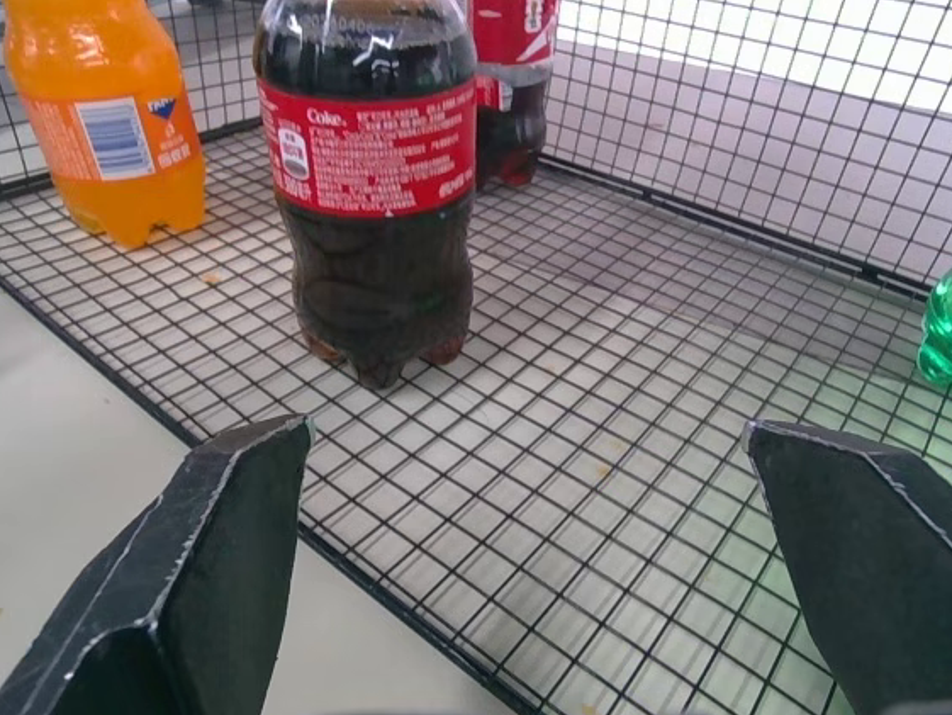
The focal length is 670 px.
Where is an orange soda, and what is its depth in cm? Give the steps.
Location: (92, 65)
Opposite edges: (28, 111), (178, 61)
Size in the image = sqrt((178 - 28)^2 + (111 - 61)^2) = 158 px
Physical size ≈ 6.1 cm
Depth = focal length * physical size / size in the image = 670 * 6.1 / 158 = 25.9 cm
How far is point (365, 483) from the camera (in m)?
0.209
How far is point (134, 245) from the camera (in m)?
0.302
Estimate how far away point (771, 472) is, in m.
0.099
